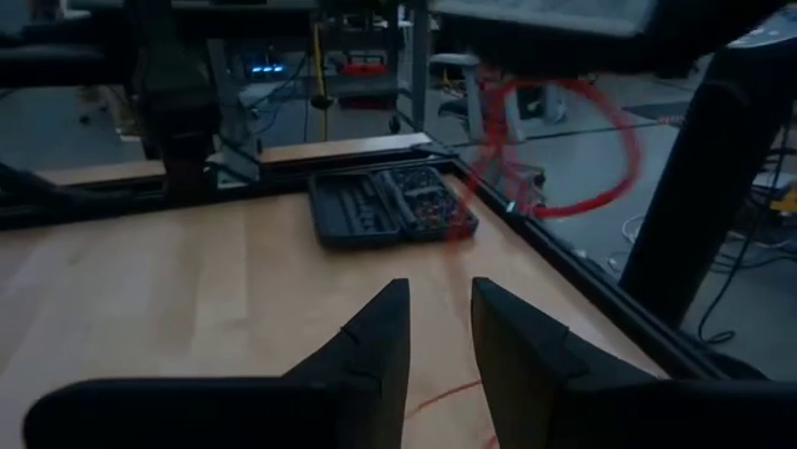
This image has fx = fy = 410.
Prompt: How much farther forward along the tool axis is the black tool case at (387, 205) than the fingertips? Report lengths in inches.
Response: 14.5 in

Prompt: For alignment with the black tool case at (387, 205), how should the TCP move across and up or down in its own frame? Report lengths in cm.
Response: 2.7 cm left; 9.1 cm down

